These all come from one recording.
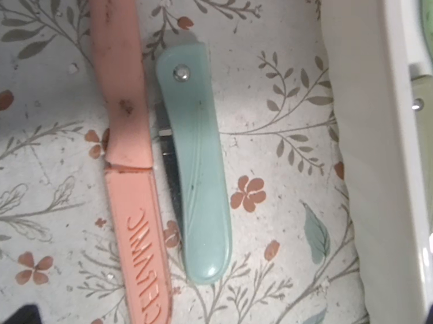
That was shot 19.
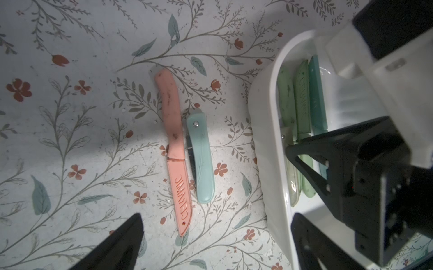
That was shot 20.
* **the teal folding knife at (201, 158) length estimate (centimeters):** 10
